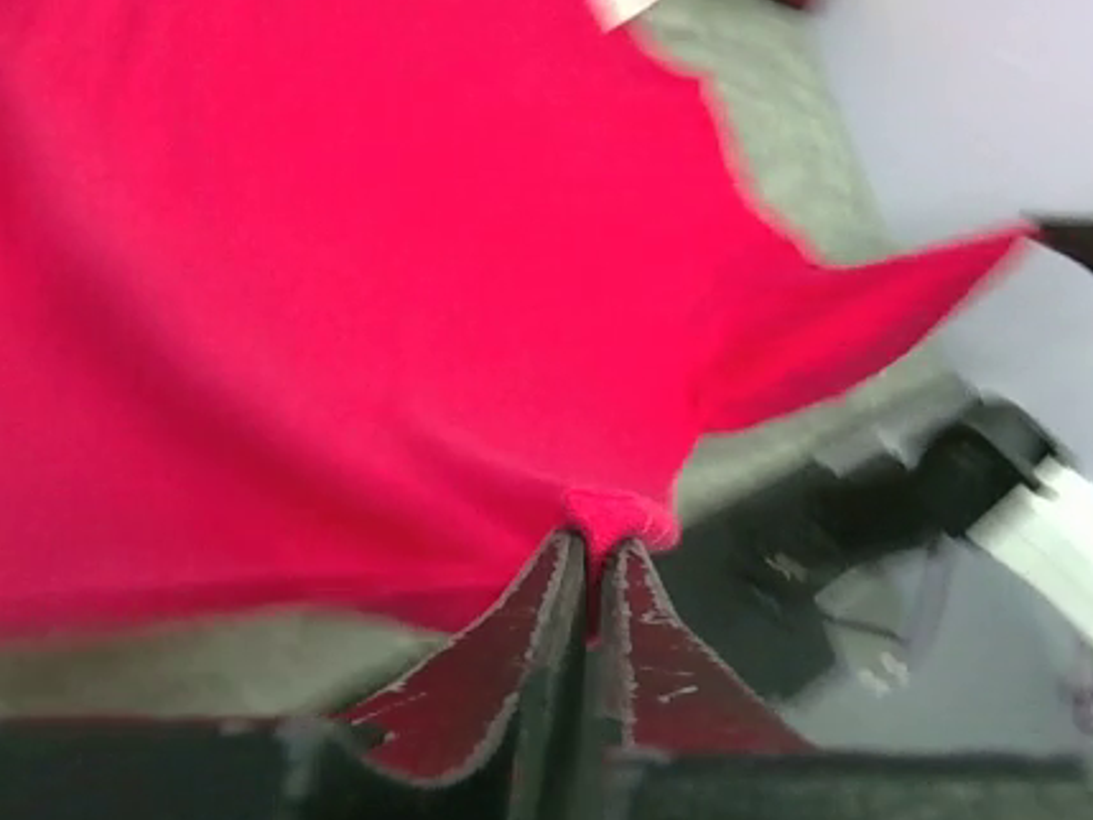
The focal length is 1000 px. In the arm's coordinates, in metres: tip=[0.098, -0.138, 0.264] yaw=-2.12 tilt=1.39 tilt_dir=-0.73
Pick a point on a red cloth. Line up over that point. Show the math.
Red cloth: at (276, 261)
Spot straight below the gripper: (56, 717)
Error right in the image ≈ 0.038 m
Error up in the image ≈ 0.190 m
Image right, in the arm's axes = (cos(yaw), sin(yaw)) = (cos(-2.12), sin(-2.12)) = (-0.522, -0.853)
Image up, in the arm's axes = (-sin(yaw), cos(yaw)) = (0.853, -0.522)
Move = error right * image right + error up * image up = 0.038 * (-0.522, -0.853) + 0.190 * (0.853, -0.522) = (0.142, -0.132) m
New position = tip + move = (0.098, -0.138) + (0.142, -0.132) = (0.240, -0.270) m
Length of the move = sqrt(0.142^2 + (-0.132)^2) = 0.194 m
Lined up before moving (within 0.02 m)? 0.194 >= 0.02, so no
